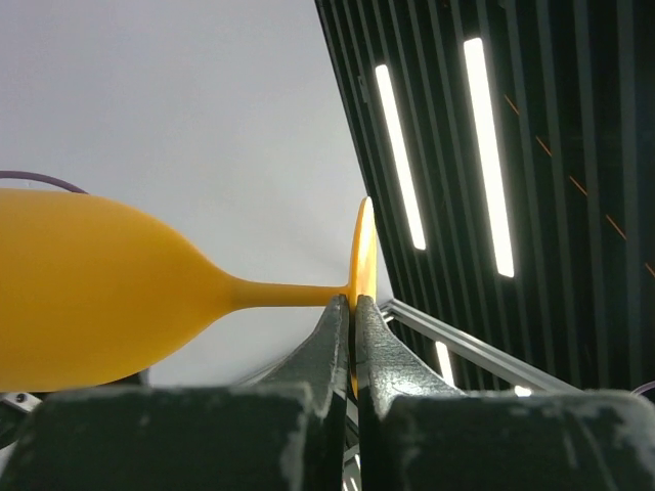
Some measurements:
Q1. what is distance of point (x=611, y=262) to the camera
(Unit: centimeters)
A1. The camera is 169.1 centimeters from point (x=611, y=262).

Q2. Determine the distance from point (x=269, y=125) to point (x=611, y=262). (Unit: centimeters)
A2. It's about 154.1 centimeters.

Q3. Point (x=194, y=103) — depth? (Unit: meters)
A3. Around 0.782 meters.

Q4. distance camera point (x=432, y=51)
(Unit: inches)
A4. Looks like 83.4 inches.

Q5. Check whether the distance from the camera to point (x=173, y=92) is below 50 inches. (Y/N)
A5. Y.

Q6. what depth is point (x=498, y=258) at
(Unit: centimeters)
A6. It's about 218.8 centimeters away.

